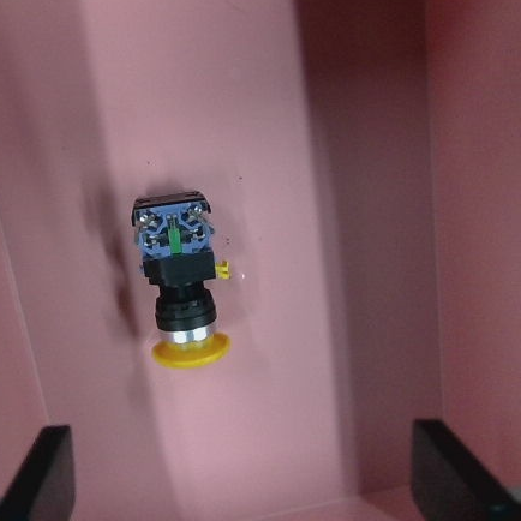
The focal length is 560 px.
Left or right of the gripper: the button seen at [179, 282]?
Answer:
left
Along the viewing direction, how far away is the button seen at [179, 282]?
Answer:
0.251 m
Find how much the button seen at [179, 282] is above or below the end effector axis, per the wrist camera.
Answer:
up by 0.027 m
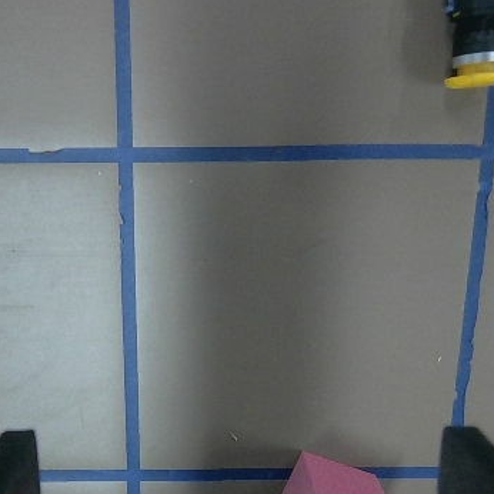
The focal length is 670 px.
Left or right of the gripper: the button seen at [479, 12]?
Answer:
right
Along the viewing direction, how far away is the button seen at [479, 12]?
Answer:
0.385 m
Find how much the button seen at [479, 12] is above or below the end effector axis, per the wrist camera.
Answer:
up by 0.143 m
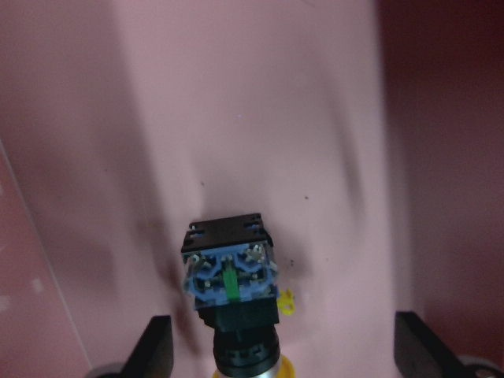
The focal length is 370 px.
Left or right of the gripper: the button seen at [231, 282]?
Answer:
left
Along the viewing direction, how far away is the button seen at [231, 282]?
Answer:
0.139 m
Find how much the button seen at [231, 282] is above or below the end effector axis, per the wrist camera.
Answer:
up by 0.025 m
